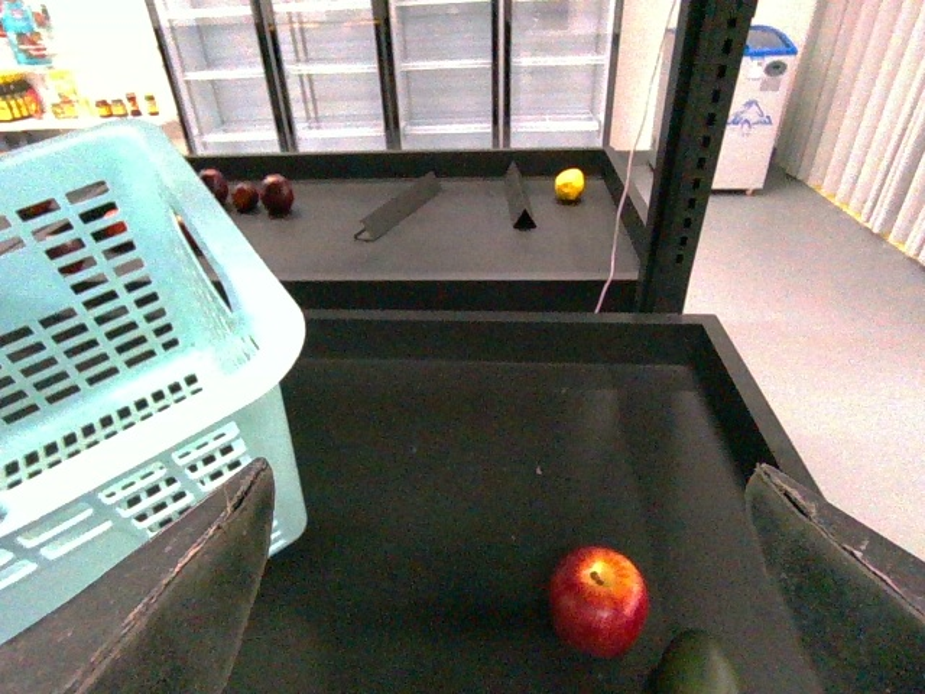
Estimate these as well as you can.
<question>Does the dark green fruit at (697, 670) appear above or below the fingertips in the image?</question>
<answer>below</answer>
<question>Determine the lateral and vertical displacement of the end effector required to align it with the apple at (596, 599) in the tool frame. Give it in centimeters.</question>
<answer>right: 9.5 cm / down: 31.6 cm</answer>
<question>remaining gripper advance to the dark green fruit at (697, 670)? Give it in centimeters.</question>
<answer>16.9 cm</answer>
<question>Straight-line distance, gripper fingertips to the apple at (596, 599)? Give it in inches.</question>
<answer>15.5 in</answer>
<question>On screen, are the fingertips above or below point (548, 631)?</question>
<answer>above</answer>
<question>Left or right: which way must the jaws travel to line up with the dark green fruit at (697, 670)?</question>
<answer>right</answer>
